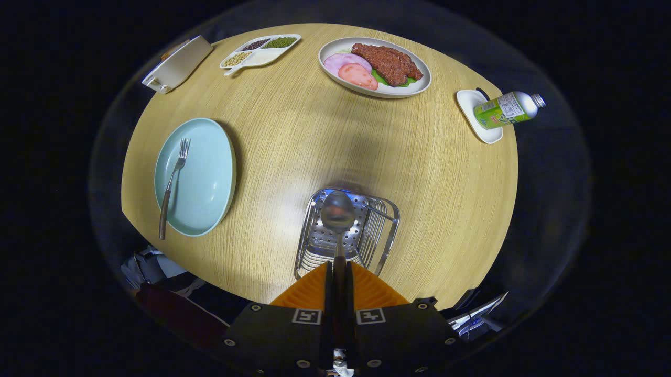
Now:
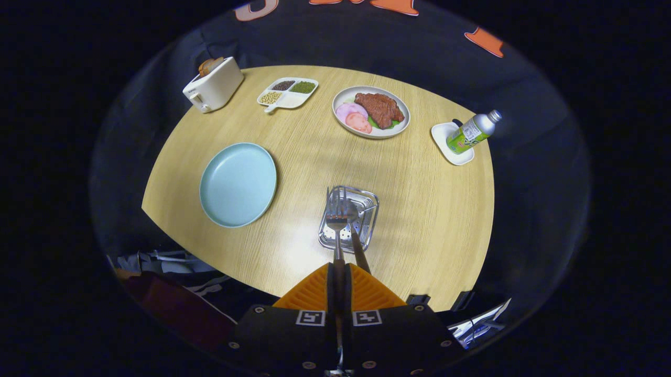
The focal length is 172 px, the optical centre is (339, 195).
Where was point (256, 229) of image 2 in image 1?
[223, 234]
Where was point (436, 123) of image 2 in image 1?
[460, 89]
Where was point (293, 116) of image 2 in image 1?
[263, 74]
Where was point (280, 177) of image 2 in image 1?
[242, 159]
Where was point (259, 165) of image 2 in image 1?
[213, 148]
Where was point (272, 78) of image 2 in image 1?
[243, 41]
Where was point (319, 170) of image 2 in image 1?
[299, 144]
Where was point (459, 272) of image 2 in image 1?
[470, 271]
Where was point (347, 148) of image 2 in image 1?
[341, 112]
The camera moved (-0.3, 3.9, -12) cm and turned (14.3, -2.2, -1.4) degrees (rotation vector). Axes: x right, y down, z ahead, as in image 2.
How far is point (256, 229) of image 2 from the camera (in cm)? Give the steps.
Match in image 1: (223, 234)
Lens distortion: too large to triangulate
Depth ≈ 32.1 cm
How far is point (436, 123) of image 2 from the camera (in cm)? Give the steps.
Match in image 1: (460, 89)
Lens distortion: too large to triangulate
Depth ≈ 39.8 cm
